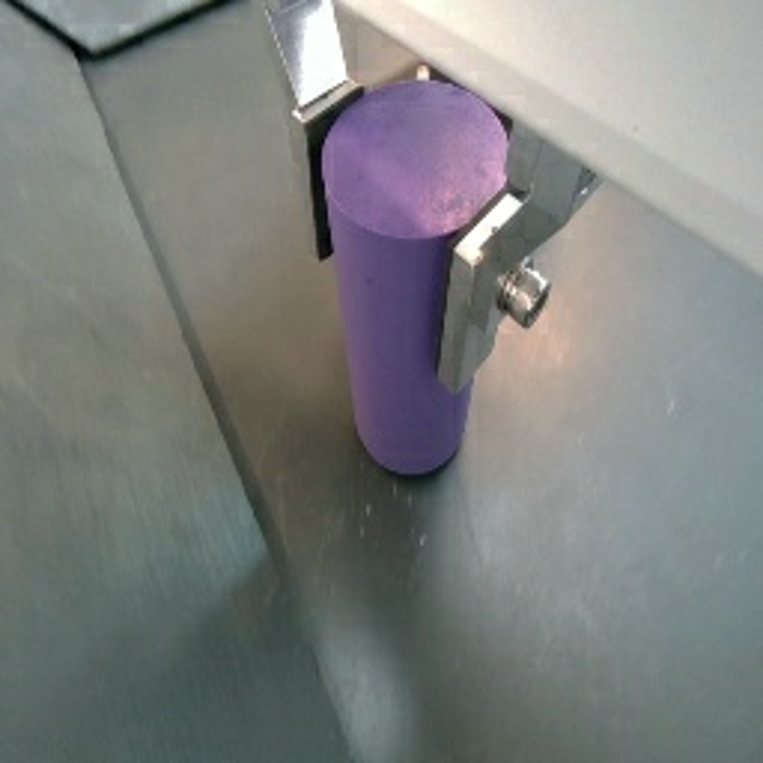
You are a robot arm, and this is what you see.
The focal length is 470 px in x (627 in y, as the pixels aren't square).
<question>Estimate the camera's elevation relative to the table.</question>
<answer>It's 184 mm up.</answer>
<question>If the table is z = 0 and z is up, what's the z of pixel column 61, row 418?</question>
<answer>It's 54 mm up.</answer>
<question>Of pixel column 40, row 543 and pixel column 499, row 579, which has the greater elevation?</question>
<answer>It's pixel column 40, row 543.</answer>
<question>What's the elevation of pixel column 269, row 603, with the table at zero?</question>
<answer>Its height is 17 mm.</answer>
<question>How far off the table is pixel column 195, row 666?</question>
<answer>It's 38 mm up.</answer>
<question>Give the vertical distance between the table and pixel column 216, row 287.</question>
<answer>It's 0 mm up.</answer>
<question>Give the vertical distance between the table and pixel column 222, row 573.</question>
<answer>Its height is 26 mm.</answer>
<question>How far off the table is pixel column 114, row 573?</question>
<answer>Its height is 50 mm.</answer>
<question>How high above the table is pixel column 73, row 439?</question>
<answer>It's 52 mm up.</answer>
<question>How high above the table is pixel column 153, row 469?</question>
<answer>It's 36 mm up.</answer>
